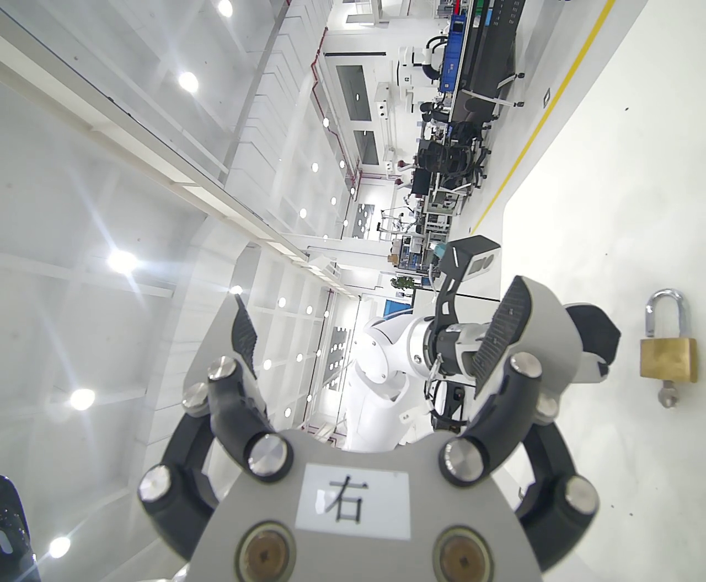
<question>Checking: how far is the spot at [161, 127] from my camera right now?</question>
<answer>Roughly 265 cm from the viewpoint.</answer>
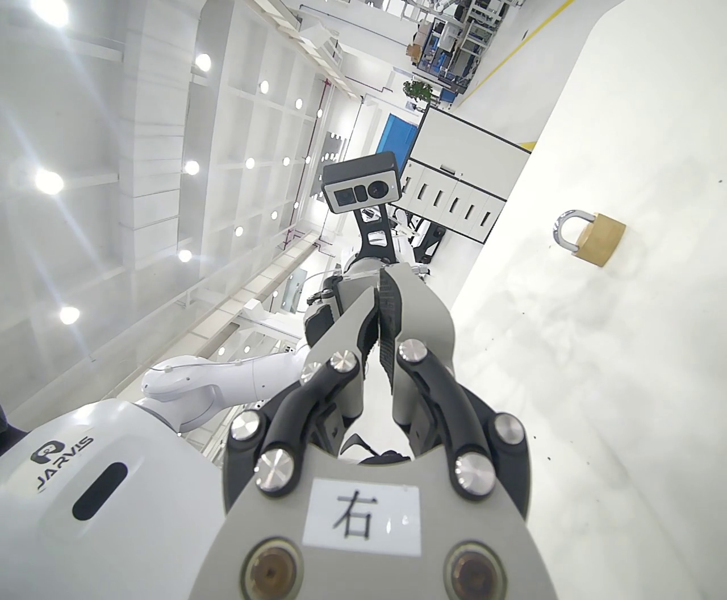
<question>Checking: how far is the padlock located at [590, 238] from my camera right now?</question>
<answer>Roughly 24 cm from the viewpoint.</answer>
